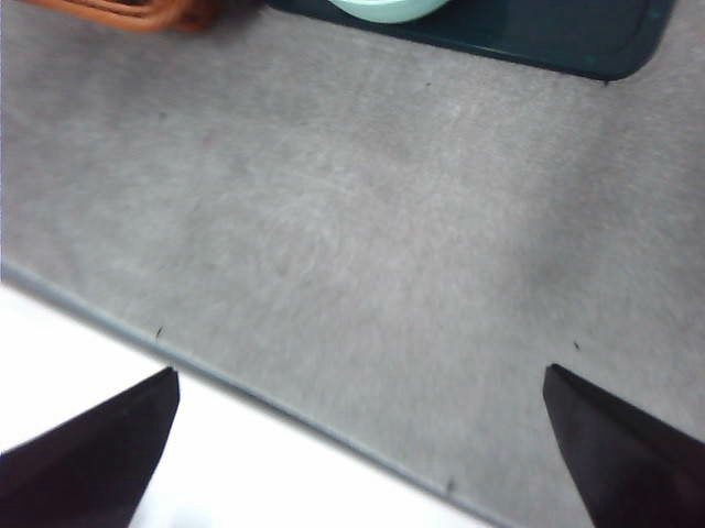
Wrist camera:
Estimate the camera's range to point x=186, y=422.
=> About 34.0 cm from the camera.
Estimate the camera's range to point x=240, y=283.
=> About 33.7 cm from the camera.
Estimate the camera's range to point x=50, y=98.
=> About 40.1 cm from the camera.
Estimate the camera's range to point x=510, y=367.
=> About 28.4 cm from the camera.
